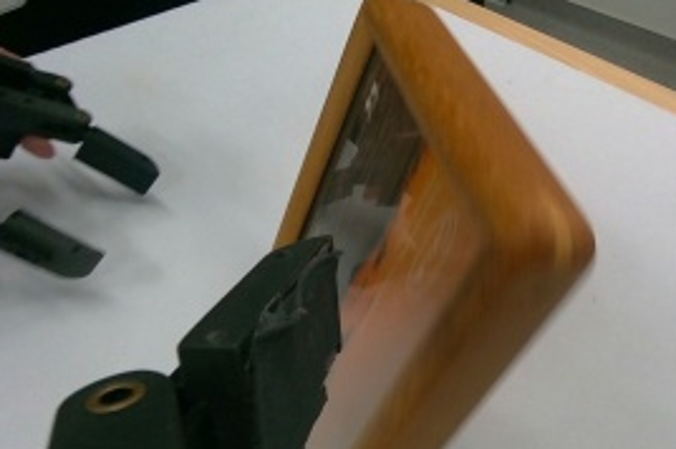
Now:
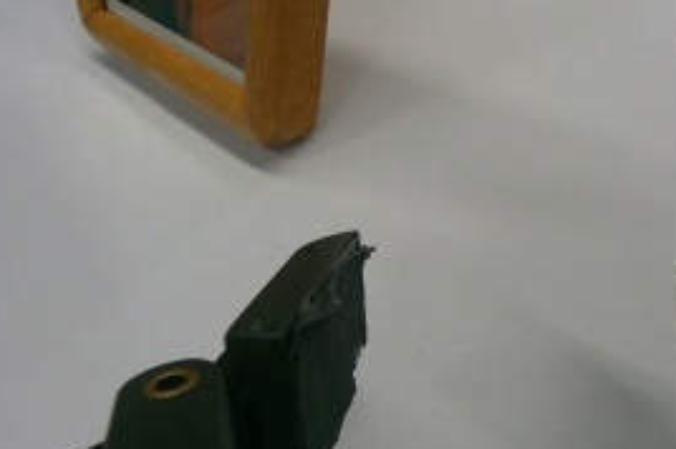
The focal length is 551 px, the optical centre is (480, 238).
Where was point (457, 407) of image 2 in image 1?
out of view
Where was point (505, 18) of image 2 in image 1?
[593, 404]
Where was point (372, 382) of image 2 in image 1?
out of view
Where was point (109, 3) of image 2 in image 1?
hidden
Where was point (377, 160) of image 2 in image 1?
out of view
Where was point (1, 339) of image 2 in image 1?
out of view
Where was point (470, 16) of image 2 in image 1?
[562, 394]
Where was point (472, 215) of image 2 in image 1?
out of view
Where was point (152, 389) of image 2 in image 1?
on the gripper
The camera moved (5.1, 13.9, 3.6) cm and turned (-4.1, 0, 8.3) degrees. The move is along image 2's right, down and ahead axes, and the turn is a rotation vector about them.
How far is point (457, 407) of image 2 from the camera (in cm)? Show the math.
In image 1: out of view, so can't triangulate
Estimated depth ≈ 12.5 cm
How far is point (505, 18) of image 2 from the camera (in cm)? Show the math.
In image 1: (593, 404)
Lens distortion: small
Without the rotation = (593, 404) rotated by (4.1, 0, -8.3) degrees = (611, 344)
Disparity in y = 344 - 18 = 326 px
Pixels from centre = 344 - 238 = 106 px
Depth = (focal length * move down - pixels from centre * move ahead) / disparity = (551 * 13.9 - 106 * 3.6) / 326 = (7658.9 - 381.6) / 326 = 7277.3 / 326 = 22.3 cm
